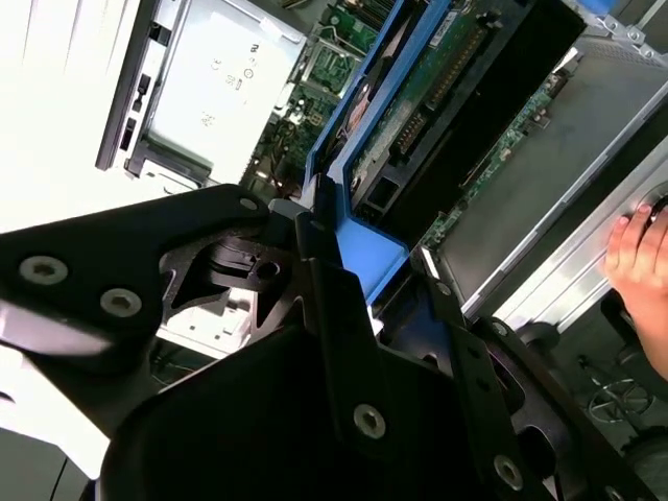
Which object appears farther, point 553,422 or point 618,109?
point 618,109

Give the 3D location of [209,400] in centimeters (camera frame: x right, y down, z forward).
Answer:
(-1.9, 2.4, 6.4)

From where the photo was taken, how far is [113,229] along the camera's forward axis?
0.079 meters

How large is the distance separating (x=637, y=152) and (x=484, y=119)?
10.39 inches

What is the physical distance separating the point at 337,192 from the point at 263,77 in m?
0.182

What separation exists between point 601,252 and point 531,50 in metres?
0.543

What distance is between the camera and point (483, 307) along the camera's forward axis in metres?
0.379

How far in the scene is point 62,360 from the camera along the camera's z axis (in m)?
0.065

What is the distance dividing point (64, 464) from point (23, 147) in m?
0.998

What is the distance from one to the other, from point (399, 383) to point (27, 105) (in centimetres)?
54.0

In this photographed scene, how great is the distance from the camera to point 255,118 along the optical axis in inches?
12.02

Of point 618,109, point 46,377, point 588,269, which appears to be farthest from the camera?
point 588,269

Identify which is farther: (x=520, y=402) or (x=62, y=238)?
(x=520, y=402)

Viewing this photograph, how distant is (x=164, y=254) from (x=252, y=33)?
244 millimetres

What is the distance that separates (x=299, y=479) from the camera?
0.198 feet

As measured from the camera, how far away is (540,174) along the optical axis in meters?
0.388

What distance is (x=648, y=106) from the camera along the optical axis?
29.2cm

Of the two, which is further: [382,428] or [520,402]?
[520,402]

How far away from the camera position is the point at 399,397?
8.1 cm

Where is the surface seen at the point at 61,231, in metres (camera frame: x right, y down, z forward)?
(-0.049, -0.003, 0.073)

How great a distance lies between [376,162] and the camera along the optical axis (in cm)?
13.6

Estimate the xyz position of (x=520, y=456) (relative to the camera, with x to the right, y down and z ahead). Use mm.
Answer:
(35, 39, 76)

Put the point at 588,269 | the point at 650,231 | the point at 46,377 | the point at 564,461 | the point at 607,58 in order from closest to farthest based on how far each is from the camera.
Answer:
the point at 46,377, the point at 564,461, the point at 607,58, the point at 650,231, the point at 588,269
